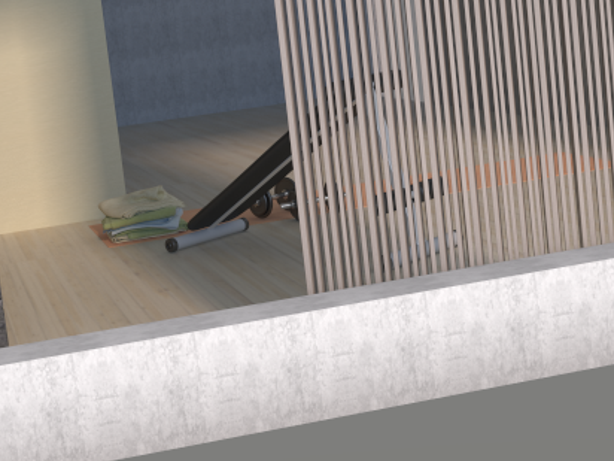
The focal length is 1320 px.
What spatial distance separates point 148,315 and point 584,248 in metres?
1.67

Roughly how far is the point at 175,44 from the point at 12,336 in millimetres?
7992

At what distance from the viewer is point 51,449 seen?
3505mm

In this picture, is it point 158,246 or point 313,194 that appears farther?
point 158,246

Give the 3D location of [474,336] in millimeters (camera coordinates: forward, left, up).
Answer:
(3819, -470, -297)

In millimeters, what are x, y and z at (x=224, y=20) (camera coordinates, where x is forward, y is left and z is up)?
(12604, 794, 2020)

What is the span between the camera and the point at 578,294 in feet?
12.8

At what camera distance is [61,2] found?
22.9ft

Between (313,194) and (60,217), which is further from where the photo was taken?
(60,217)

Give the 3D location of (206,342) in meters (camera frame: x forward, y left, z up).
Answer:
(3.59, 0.27, -0.30)

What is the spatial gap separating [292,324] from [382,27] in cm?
90

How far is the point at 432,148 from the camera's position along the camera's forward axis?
12.9 feet

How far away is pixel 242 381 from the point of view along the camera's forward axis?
11.9 ft

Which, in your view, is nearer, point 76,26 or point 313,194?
point 313,194

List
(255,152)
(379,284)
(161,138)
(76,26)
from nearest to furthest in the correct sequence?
1. (379,284)
2. (76,26)
3. (255,152)
4. (161,138)

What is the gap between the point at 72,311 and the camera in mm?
5113

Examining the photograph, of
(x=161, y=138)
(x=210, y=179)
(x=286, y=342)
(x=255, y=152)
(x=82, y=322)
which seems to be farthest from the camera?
(x=161, y=138)

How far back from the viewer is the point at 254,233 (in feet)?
20.7

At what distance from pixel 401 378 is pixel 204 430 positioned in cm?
58

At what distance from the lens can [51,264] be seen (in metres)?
6.08

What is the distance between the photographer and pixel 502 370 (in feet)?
12.7

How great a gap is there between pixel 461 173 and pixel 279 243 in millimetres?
2127

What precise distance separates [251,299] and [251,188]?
1.00 metres
